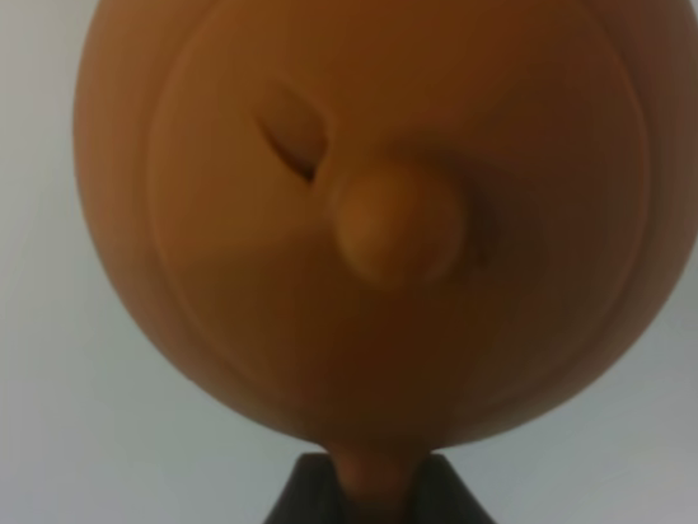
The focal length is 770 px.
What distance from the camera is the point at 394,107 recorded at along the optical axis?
86 millimetres

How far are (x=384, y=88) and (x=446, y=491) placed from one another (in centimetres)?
5.3

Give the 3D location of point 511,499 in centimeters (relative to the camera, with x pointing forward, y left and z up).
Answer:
(27.2, -5.8, -8.4)

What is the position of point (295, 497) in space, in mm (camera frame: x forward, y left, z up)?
(101, 7, -31)

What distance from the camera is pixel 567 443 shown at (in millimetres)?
265

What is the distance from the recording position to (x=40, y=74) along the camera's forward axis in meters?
0.22

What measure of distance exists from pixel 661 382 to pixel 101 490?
196 mm

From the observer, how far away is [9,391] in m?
0.26

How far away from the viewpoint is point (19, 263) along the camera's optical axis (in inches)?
9.46

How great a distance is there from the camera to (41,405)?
10.22 inches

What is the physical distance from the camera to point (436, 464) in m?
0.11

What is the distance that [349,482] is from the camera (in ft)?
0.34

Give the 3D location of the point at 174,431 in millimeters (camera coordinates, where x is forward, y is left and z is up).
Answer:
(267, 60, -59)

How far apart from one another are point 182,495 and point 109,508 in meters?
0.03

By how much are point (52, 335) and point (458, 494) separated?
0.605ft

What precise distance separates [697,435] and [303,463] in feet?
0.63

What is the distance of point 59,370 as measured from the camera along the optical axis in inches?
10.01

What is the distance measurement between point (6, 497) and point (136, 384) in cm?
6.8
